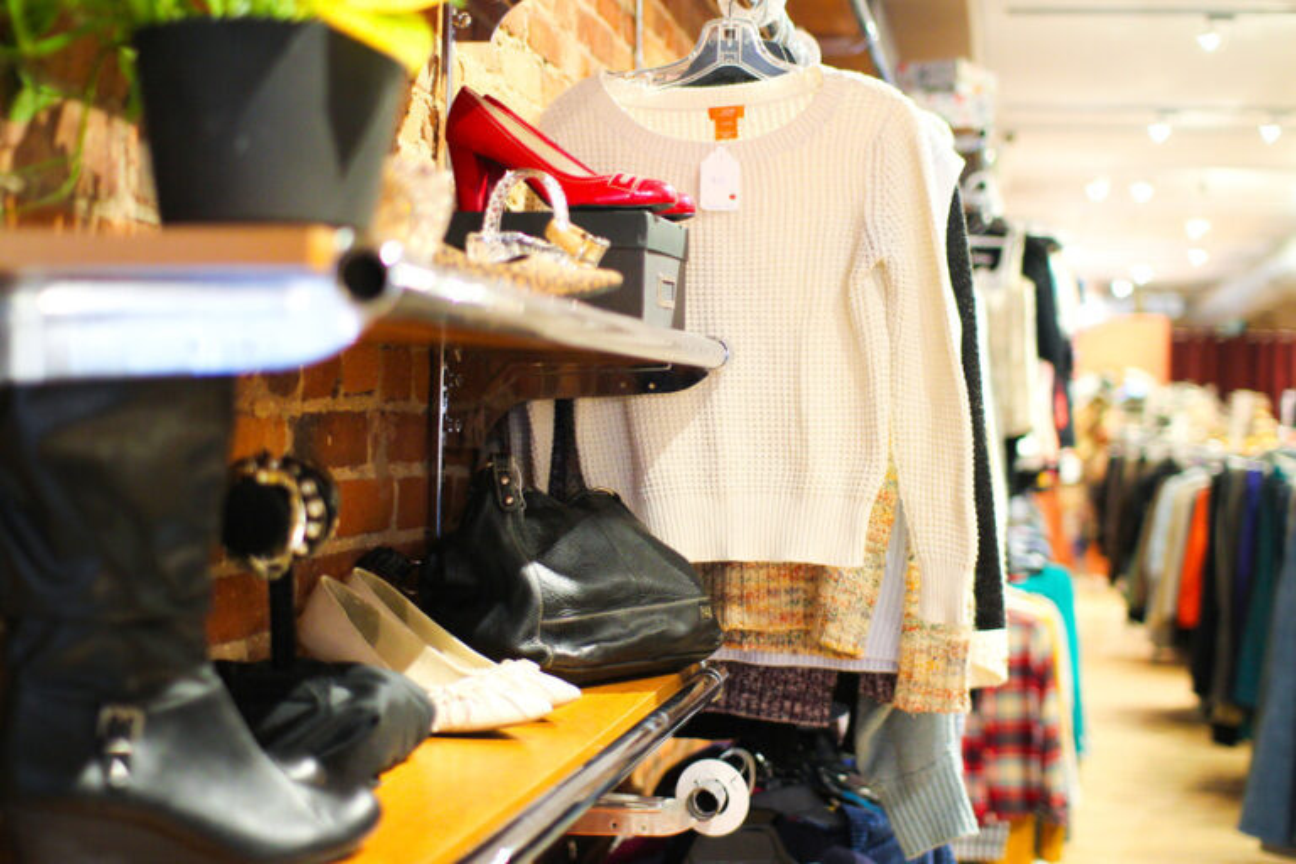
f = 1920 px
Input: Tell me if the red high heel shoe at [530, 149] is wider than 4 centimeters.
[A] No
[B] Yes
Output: [B]
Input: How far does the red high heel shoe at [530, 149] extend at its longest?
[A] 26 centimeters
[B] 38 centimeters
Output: [A]
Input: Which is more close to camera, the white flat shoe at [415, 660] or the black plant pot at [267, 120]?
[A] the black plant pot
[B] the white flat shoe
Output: [A]
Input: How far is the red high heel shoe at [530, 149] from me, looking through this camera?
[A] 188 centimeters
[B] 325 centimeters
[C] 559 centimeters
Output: [A]
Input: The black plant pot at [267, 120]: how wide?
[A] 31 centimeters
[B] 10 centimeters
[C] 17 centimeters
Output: [C]
